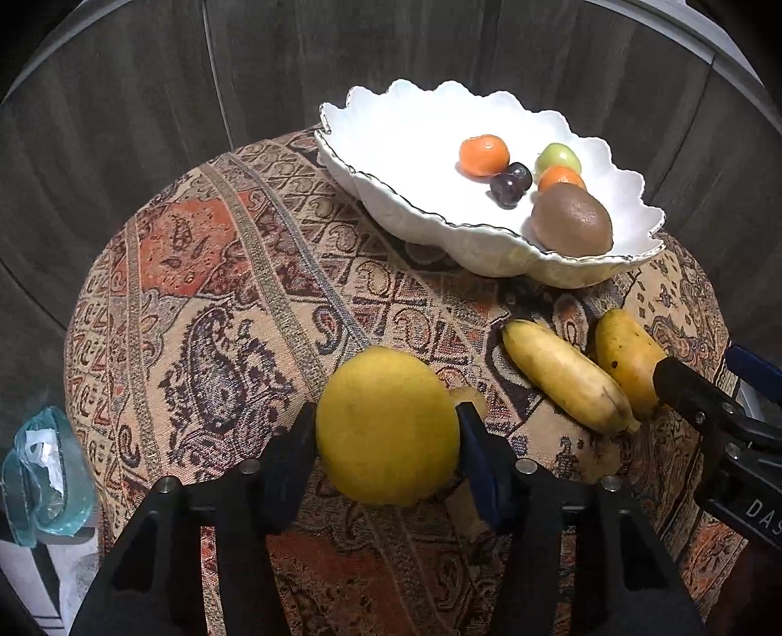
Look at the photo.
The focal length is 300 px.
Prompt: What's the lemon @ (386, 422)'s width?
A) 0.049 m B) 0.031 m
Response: A) 0.049 m

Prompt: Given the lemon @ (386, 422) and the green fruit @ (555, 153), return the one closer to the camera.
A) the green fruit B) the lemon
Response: B) the lemon

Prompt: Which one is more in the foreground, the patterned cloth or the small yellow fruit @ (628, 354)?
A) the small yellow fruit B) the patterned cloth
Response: A) the small yellow fruit

